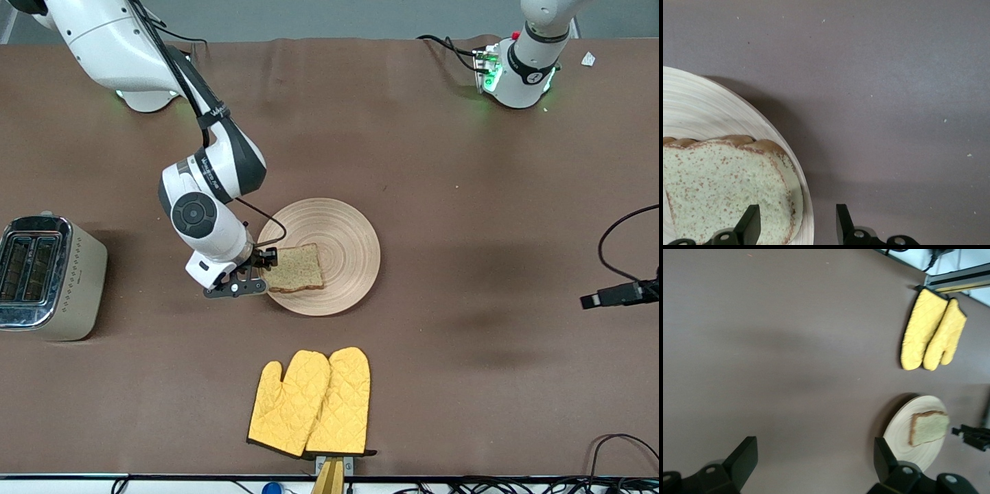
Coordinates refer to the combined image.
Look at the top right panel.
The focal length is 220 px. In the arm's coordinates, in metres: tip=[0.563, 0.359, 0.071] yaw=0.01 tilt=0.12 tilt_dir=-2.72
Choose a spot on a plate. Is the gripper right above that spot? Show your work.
Plate: pixel (665, 107)
Spot straight below the gripper: (802, 199)
Error right in the image: about -0.133 m
Error up in the image: about 0.080 m
Image right, in the arm's axes = (cos(yaw), sin(yaw)) = (cos(0.01), sin(0.01)) = (1.000, 0.010)
Image up, in the arm's axes = (-sin(yaw), cos(yaw)) = (-0.010, 1.000)
Move = error right * image right + error up * image up = -0.133 * (1.000, 0.010) + 0.080 * (-0.010, 1.000) = (-0.134, 0.079) m
Goal = tip + move = (0.563, 0.359) + (-0.134, 0.079) = (0.429, 0.438) m
Distance to move = sqrt((-0.134)^2 + 0.079^2) = 0.156 m
Lined up (within 0.02 m)? 0.156 >= 0.02, so no
